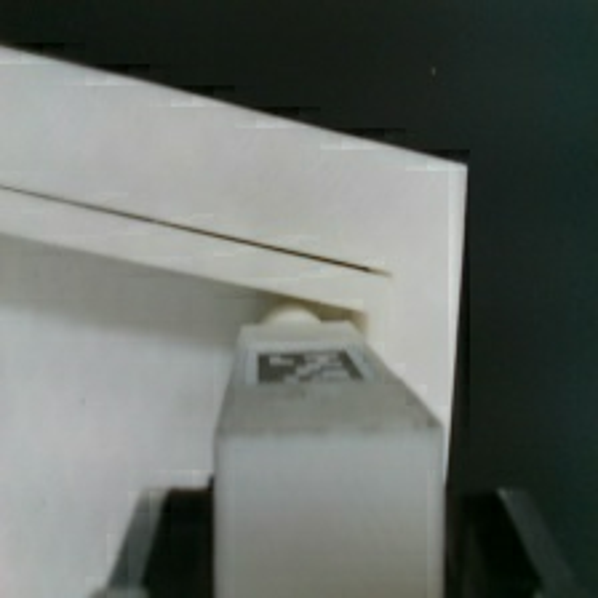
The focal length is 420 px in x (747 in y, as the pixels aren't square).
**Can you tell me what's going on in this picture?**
A gripper is holding a white block with a black-and-white marker on it against the inside corner of a larger white piece, over a dark background.

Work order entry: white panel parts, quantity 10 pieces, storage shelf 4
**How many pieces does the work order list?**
10 pieces

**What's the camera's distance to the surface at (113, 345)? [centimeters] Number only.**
13.9

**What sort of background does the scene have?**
A plain, dark surface

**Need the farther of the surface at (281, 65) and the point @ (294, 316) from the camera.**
surface at (281, 65)

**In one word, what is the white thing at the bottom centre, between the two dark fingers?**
Block

